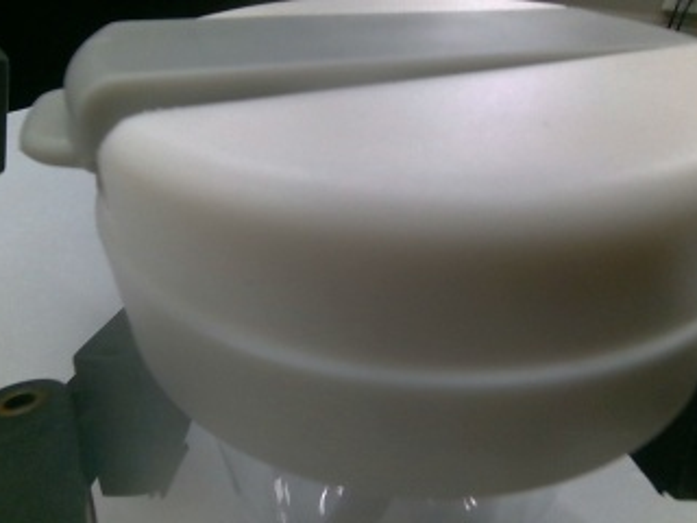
Query: What's the camera's distance to the lid near (430, 251)? Give it in inches.
Result: 1.8
Query: Estimate depth: the point at (323, 223). Give it in inches.
Result: 1.8
Query: what is distance of the point at (72, 303) to the camera
Give it in inches.
Result: 7.5
Query: Report the depth value at the point at (515, 465). Give it in inches.
Result: 2.3
Query: Pick the farther one: the point at (64, 260) or the point at (51, 314).
Result: point at (64, 260)
Query: Is the gap between the camera and the point at (227, 480) smaller than 3 inches?
Result: no
